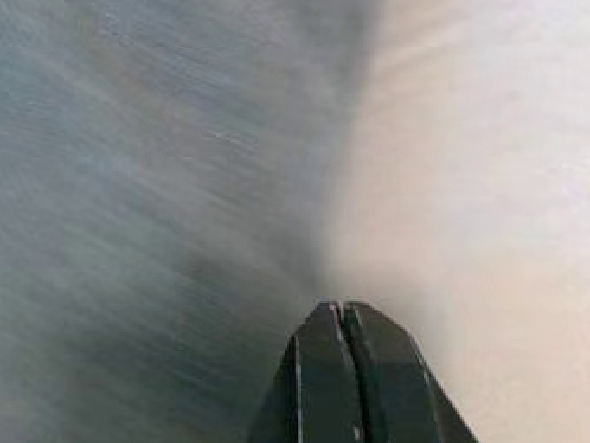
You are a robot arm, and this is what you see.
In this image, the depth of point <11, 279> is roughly 91 millimeters.
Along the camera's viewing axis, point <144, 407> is 92 millimeters out.
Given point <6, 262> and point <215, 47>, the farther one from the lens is point <215, 47>.
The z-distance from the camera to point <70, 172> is 98 millimeters.
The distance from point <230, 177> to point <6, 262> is 35 millimeters.
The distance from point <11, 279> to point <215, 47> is 50 millimeters.
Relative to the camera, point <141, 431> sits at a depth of 91 millimeters.
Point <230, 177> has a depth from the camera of 108 millimeters.
